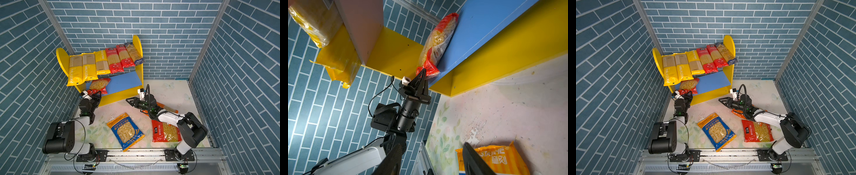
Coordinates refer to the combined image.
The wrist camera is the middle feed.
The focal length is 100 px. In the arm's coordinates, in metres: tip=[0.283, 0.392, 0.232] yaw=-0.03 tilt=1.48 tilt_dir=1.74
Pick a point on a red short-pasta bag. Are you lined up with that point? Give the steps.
Red short-pasta bag: pixel (438, 39)
Going straight down, the gripper lands at: (552, 174)
Offset right in the picture ≈ 0.031 m, ignoring height (the point only appears left of the landing spot because of the viewpoint)
Offset up in the picture ≈ 0.294 m
Picture right, in the arm's axes = (cos(yaw), sin(yaw)) = (cos(-0.03), sin(-0.03)) = (1.000, -0.030)
Picture up, in the arm's axes = (-sin(yaw), cos(yaw)) = (0.030, 1.000)
Move = offset right · picture right + offset up · picture up = 0.031 · (1.000, -0.030) + 0.294 · (0.030, 1.000) = (0.040, 0.293) m
Target = tip + move = (0.283, 0.392) + (0.040, 0.293) = (0.323, 0.685) m
Distance to move = √(0.040² + 0.293²) = 0.296 m
Lined up (within 0.02 m)? 0.296 ≥ 0.02, so no
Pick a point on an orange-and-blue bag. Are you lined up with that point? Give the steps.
Orange-and-blue bag: pixel (497, 157)
Going straight down, the gripper lands at: (552, 174)
Offset right in the picture ≈ -0.055 m
Offset up in the picture ≈ 0.034 m
Picture right, in the arm's axes = (cos(yaw), sin(yaw)) = (cos(-0.03), sin(-0.03)) = (1.000, -0.030)
Picture up, in the arm's axes = (-sin(yaw), cos(yaw)) = (0.030, 1.000)
Move = offset right · picture right + offset up · picture up = -0.055 · (1.000, -0.030) + 0.034 · (0.030, 1.000) = (-0.054, 0.036) m
Target = tip + move = (0.283, 0.392) + (-0.054, 0.036) = (0.229, 0.428) m
Distance to move = √((-0.054)² + 0.036²) = 0.065 m
Lined up (within 0.02 m)? 0.065 ≥ 0.02, so no
